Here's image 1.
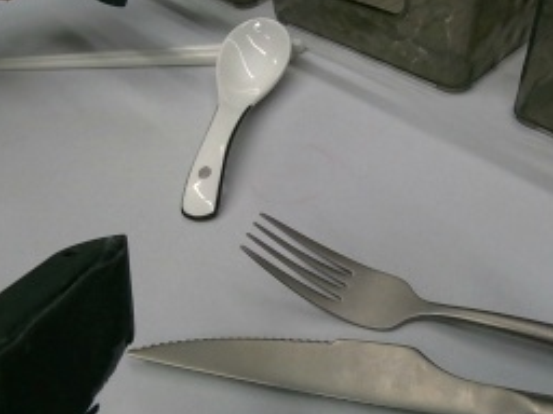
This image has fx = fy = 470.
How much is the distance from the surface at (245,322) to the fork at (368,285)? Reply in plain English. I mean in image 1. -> The straight-line distance between the surface at (245,322) and the fork at (368,285) is 46 mm.
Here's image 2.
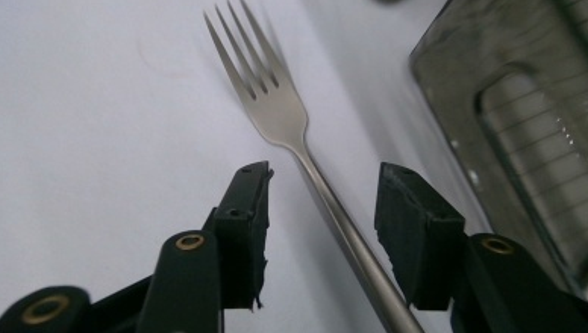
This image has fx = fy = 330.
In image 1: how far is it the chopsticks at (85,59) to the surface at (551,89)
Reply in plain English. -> Measured in 3D, the distance from the chopsticks at (85,59) to the surface at (551,89) is 287 mm.
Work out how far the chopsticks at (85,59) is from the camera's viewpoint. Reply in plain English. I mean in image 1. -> Looking through the camera, the chopsticks at (85,59) are about 330 mm away.
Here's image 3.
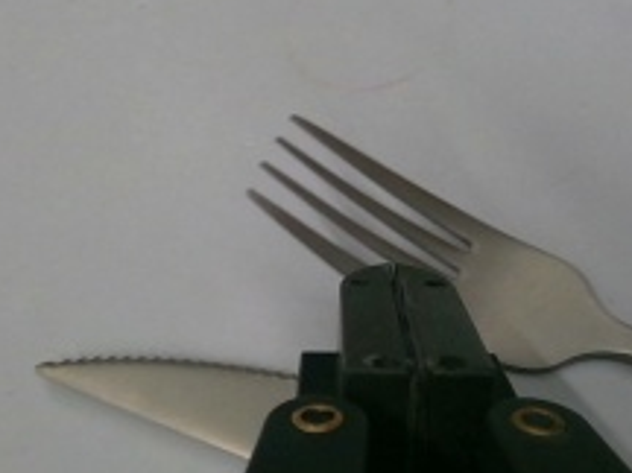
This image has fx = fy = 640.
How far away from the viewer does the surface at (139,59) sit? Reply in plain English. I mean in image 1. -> Along the camera's viewing axis, the surface at (139,59) is 316 mm out.
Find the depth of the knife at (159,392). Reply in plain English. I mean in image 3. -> Relative to the camera, the knife at (159,392) sits at a depth of 117 mm.
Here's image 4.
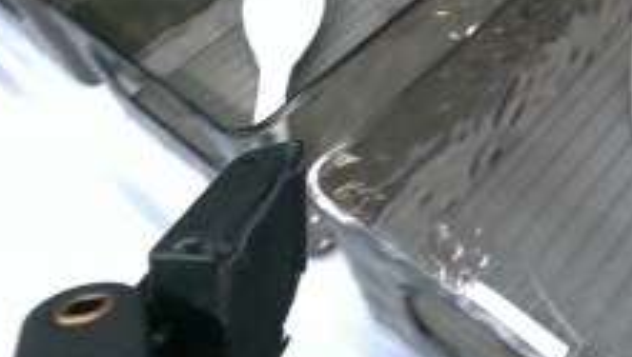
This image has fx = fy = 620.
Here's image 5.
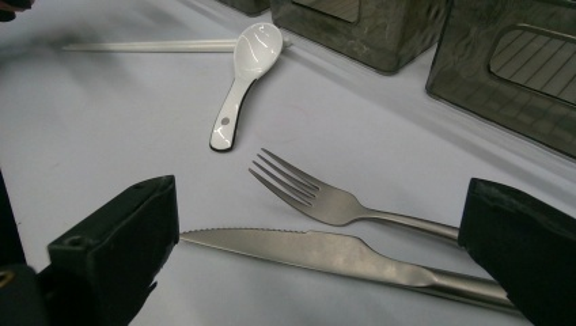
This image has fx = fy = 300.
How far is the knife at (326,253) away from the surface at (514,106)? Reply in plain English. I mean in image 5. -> Measured in 3D, the distance from the knife at (326,253) to the surface at (514,106) is 143 mm.
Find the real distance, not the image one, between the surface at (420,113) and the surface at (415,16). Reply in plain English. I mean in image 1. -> The segment joining the surface at (420,113) and the surface at (415,16) has a length of 47 mm.
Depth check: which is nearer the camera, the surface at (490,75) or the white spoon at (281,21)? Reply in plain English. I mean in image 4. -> From the camera's viewpoint, the closer of the surface at (490,75) and the white spoon at (281,21) is the surface at (490,75).
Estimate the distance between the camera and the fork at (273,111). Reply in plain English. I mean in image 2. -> Seen from the camera, the fork at (273,111) lies at a depth of 150 mm.
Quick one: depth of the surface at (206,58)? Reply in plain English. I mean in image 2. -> The camera's distance to the surface at (206,58) comes out to 155 mm.
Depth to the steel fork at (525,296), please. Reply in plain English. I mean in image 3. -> The steel fork at (525,296) sits 111 mm from the camera.
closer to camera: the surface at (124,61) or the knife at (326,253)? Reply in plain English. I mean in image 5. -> Between the surface at (124,61) and the knife at (326,253), the one more in the foreground is the knife at (326,253).
